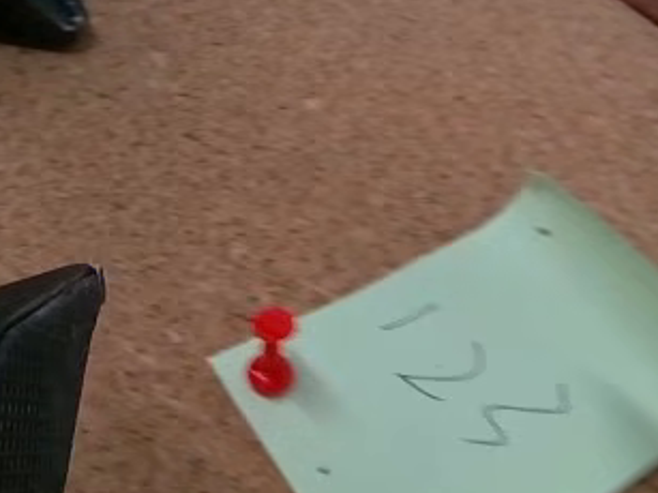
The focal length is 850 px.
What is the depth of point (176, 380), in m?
0.132
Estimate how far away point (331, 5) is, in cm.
20.6
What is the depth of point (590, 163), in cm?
17.6
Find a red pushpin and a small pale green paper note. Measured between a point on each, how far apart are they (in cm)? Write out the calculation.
Red pushpin: pixel (275, 324), depth ≈ 13.0 cm
Small pale green paper note: pixel (494, 389), depth ≈ 13.6 cm
Offset across the image ≈ 3.7 cm
Depth offset = 13.6 - 13.0 = 0.6 cm
Straight-line distance = √(offset across the image² + depth offset²) = √(3.7² + 0.6²) = 3.7 cm
